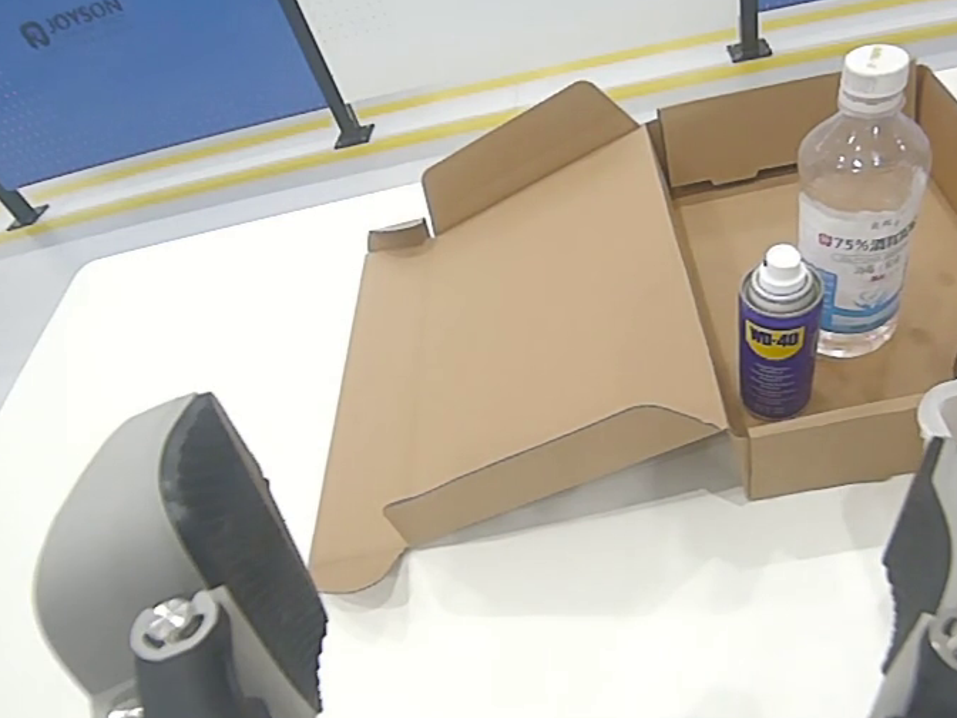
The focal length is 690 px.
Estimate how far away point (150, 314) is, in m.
0.632
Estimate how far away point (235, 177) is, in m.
2.510
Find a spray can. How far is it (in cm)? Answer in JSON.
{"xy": [778, 309], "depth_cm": 35.4}
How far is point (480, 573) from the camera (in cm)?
40.0
